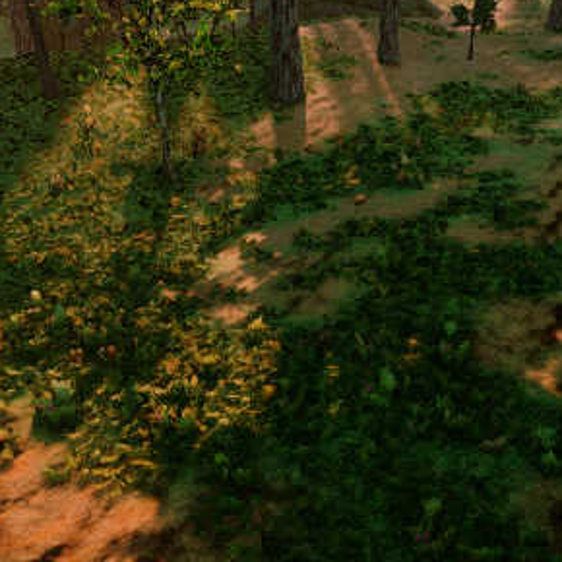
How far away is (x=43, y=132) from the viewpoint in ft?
66.8

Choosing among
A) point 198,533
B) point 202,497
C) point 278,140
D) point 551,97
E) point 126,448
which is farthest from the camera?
point 551,97

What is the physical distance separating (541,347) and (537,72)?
2014 cm

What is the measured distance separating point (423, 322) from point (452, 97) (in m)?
15.2

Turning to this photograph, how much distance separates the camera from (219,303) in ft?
38.6

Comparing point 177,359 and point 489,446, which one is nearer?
point 489,446

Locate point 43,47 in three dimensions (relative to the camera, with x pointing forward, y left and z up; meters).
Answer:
(21.49, 7.80, 7.31)

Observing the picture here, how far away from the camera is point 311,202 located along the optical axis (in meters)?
16.4

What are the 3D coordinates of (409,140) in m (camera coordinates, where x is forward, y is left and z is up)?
(19.49, -3.61, 3.80)

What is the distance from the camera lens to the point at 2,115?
21.4 m

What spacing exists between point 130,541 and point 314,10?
33635 millimetres

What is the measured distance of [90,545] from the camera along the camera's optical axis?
640 cm

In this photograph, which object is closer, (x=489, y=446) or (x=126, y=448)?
(x=489, y=446)

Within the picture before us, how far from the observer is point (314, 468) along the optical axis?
7.28 m

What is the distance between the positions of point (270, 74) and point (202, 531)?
18.8 meters

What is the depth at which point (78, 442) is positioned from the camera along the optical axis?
26.7ft

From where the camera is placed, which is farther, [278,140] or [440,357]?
[278,140]

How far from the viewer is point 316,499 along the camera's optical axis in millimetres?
6834

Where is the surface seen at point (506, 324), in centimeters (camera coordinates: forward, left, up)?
(982, -340, -75)

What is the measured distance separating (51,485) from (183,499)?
1.78 meters

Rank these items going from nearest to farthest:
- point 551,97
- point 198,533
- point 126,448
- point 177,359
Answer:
point 198,533 < point 126,448 < point 177,359 < point 551,97

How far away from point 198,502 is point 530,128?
1708cm

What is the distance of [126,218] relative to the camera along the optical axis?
16.4m
